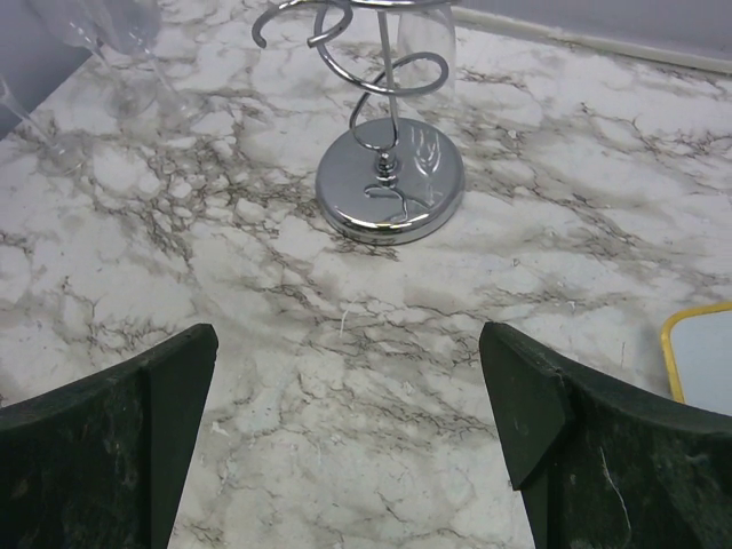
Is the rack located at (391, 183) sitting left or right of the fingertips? The rack located at (391, 183)? right.
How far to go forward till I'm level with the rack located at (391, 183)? Roughly 25.7 centimeters ahead of the tips.
